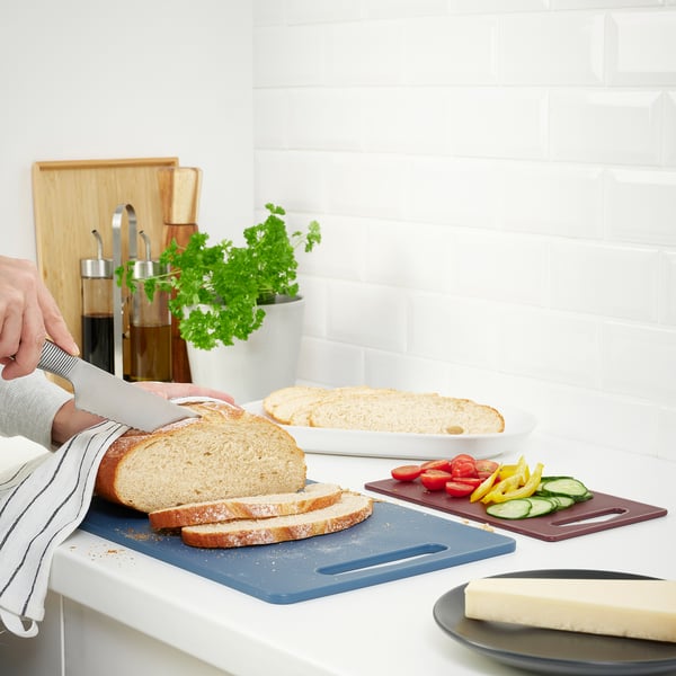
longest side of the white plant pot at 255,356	0.15 m
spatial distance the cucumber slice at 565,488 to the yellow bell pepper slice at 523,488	0.04 m
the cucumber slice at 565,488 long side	0.05 m
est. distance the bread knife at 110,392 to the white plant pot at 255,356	0.51 m
